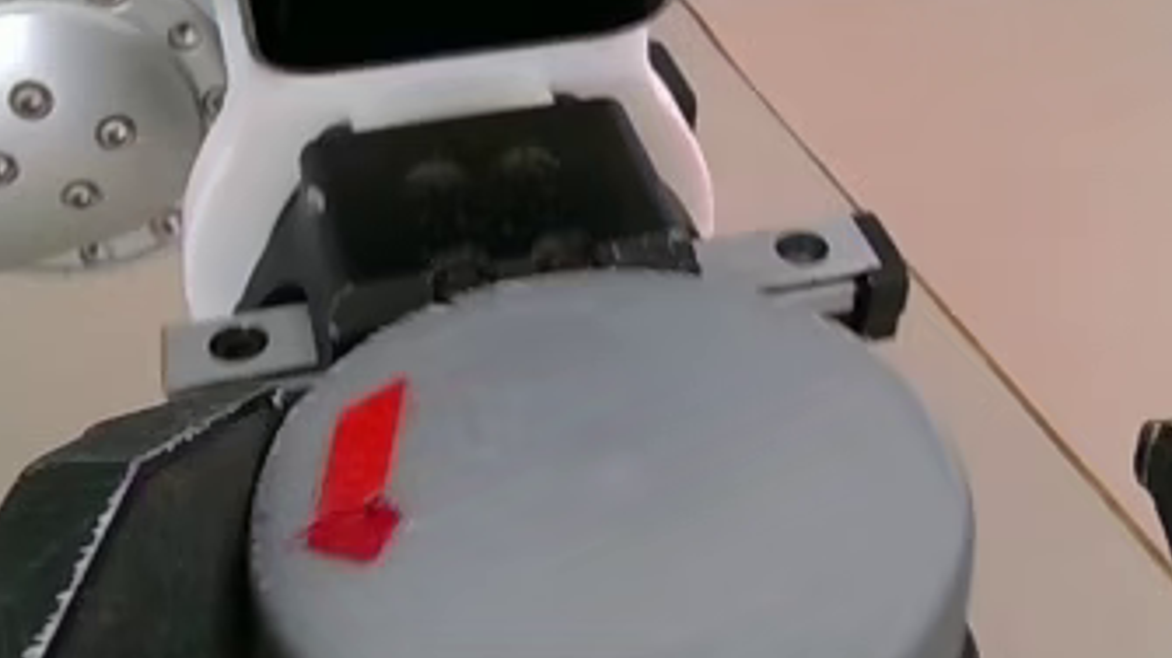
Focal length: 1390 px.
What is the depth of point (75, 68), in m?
0.189
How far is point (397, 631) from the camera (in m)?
0.080
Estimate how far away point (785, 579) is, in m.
0.083
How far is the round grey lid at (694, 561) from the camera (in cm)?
8.5
